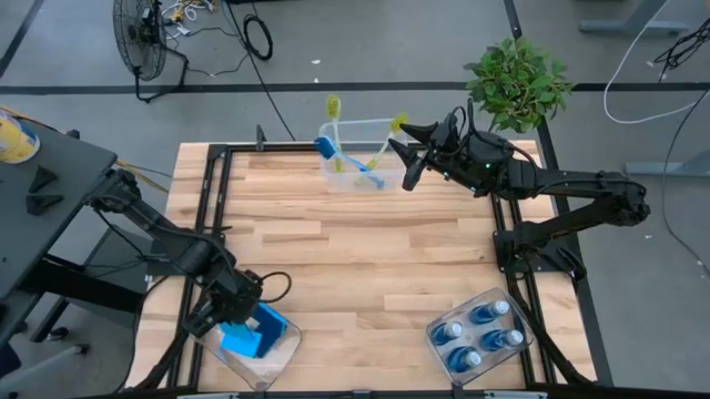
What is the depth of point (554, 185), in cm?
65.2
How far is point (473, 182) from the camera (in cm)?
66.7
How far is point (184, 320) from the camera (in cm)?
70.8
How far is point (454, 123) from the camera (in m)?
0.71
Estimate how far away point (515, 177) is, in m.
0.65
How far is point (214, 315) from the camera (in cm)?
73.6
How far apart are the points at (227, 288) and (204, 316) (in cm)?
15.0
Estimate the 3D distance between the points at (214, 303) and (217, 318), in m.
0.04
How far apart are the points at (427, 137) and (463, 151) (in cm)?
8.6
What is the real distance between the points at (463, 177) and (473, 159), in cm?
6.7
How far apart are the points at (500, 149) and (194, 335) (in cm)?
67.0
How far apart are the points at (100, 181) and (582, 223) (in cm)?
101.2
